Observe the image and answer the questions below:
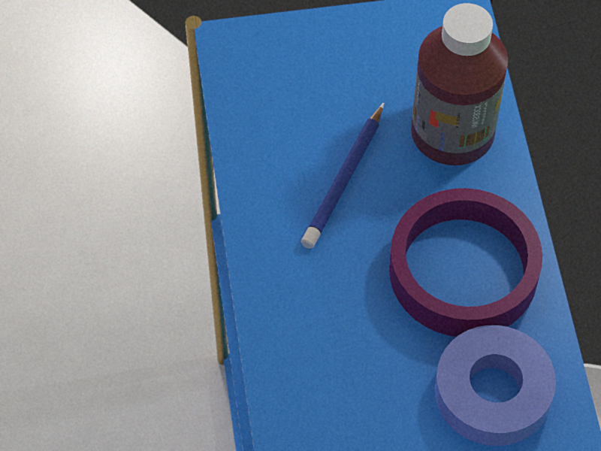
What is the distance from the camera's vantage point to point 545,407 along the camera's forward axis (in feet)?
3.253

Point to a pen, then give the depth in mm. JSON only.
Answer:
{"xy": [342, 180], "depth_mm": 1085}

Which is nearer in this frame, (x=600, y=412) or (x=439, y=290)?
(x=439, y=290)

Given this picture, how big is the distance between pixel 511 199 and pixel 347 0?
5.725ft

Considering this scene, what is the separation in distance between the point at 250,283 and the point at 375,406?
0.114m

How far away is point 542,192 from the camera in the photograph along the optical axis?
2603 mm

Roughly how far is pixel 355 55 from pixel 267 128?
0.279ft

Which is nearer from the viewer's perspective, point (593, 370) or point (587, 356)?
point (593, 370)

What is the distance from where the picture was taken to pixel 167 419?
1.584 m

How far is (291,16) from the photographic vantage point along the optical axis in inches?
45.81

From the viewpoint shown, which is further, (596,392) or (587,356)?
(587,356)

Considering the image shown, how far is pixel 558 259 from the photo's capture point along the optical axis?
2.541 metres

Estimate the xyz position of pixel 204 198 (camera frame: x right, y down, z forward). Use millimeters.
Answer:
(-77, -22, 1352)

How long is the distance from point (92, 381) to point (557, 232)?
1138 millimetres

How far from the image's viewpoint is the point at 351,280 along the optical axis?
3.467 ft

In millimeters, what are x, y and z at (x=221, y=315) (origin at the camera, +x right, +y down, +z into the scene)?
(-72, 82, 1525)

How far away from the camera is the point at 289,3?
9.157 feet

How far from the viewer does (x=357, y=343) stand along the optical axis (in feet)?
3.393
